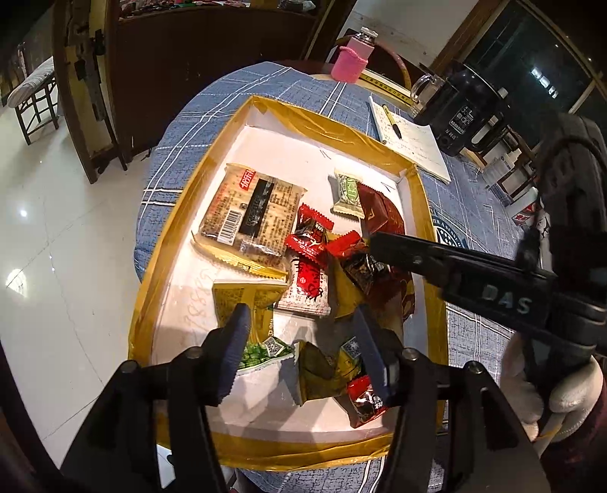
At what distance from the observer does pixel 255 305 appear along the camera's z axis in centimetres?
14.6

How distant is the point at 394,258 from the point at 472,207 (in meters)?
0.417

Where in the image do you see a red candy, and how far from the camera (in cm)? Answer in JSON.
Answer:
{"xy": [364, 402], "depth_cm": 13.2}

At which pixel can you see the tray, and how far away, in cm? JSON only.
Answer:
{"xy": [167, 247], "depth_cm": 13.0}

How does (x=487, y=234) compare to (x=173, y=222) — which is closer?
(x=173, y=222)

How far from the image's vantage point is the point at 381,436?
0.131 metres

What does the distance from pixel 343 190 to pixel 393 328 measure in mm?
140

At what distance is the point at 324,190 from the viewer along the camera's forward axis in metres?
0.241

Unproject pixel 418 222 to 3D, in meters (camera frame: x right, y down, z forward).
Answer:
(0.135, -0.032, 0.245)

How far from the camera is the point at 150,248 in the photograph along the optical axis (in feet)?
0.608

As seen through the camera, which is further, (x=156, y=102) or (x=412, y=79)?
(x=412, y=79)

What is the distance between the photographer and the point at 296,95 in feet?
1.090

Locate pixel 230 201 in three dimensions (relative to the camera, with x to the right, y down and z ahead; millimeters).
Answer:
(-56, -38, 174)

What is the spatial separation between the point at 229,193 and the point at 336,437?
208 mm

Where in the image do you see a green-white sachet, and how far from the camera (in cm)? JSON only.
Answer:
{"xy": [347, 193], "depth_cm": 22.6}

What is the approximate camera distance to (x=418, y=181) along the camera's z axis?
258mm

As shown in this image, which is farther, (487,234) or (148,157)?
(148,157)

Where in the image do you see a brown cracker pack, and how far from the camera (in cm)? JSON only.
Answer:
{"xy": [252, 211], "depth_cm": 17.7}

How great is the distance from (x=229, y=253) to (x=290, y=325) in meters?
0.068

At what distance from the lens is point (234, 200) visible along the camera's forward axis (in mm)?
176

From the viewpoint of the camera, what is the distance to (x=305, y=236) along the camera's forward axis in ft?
0.601

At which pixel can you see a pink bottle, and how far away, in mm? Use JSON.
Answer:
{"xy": [355, 61], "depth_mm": 451}
